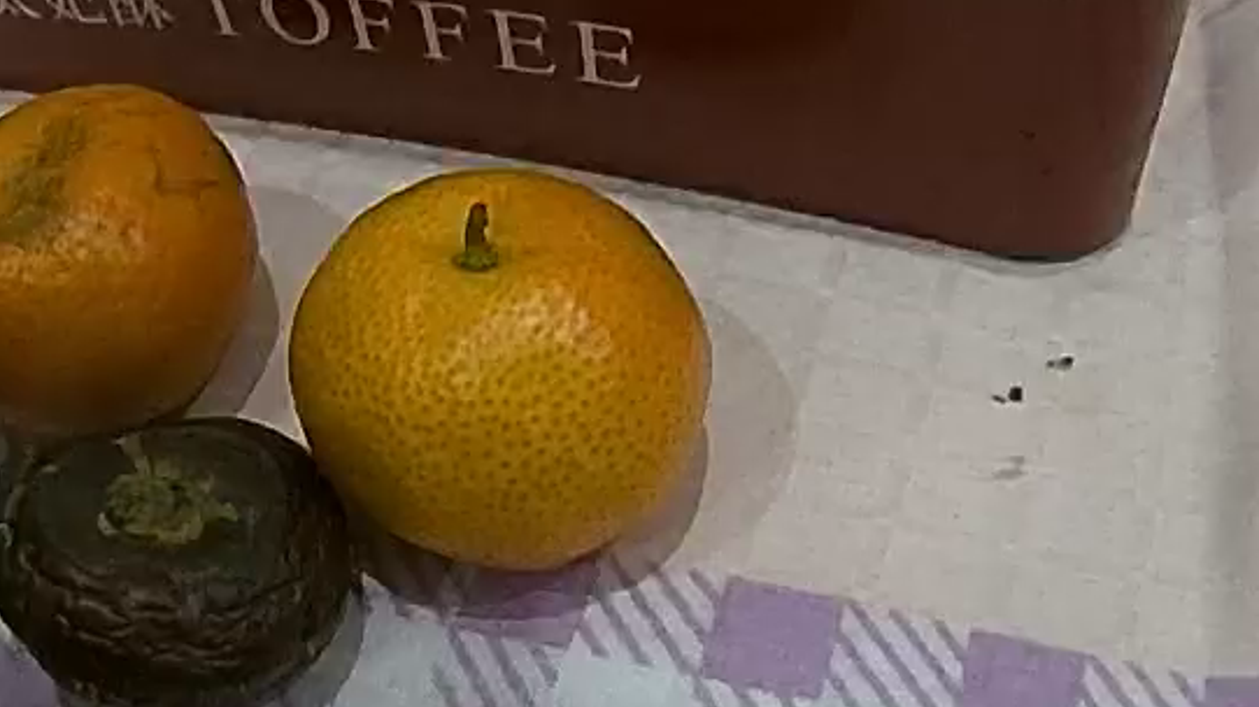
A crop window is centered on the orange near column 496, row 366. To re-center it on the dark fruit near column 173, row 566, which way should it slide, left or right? left
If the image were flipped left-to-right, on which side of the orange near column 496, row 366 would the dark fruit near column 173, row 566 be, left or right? right
